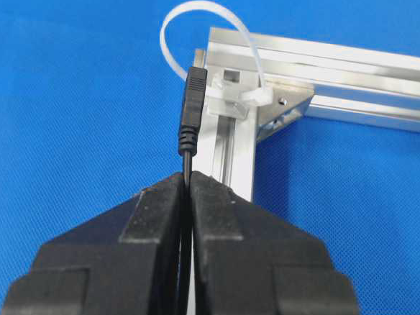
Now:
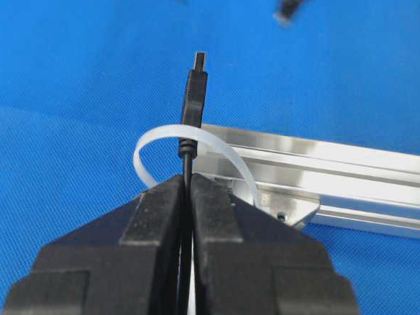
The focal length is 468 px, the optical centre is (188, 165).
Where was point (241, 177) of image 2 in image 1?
[248, 69]
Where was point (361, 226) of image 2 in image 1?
[351, 117]
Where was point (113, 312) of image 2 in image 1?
on the gripper
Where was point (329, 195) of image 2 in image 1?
[324, 84]
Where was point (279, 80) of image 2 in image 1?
[282, 3]
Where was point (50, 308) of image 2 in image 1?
on the gripper
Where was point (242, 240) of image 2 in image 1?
on the gripper
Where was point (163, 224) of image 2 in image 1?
on the gripper
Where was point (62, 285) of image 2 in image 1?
on the gripper
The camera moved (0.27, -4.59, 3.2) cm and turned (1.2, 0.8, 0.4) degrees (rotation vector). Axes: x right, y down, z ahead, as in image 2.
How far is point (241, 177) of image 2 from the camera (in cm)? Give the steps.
Match in image 1: (248, 69)
Lens distortion: small
Corrected for the turn = (248, 69) rotated by (-1.2, -0.8, -0.4) degrees = (241, 79)
Disparity in y = 79 - 177 = -98 px
Pixels from centre = 79 - 165 = -86 px
Depth = (focal length * move down - pixels from centre * move ahead) / disparity = (468 * (-4.59) - (-86) * 3.2) / (-98) = (-2148.12 - (-275.2)) / (-98) = -1872.92 / (-98) = 19.1 cm
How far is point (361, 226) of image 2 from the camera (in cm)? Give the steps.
Match in image 1: (351, 117)
Lens distortion: small
Corrected for the turn = (351, 117) rotated by (-1.2, -0.8, -0.4) degrees = (343, 126)
Disparity in y = 126 - 226 = -100 px
Pixels from centre = 126 - 165 = -39 px
Depth = (focal length * move down - pixels from centre * move ahead) / disparity = (468 * (-4.59) - (-39) * 3.2) / (-100) = (-2148.12 - (-124.8)) / (-100) = -2023.32 / (-100) = 20.2 cm
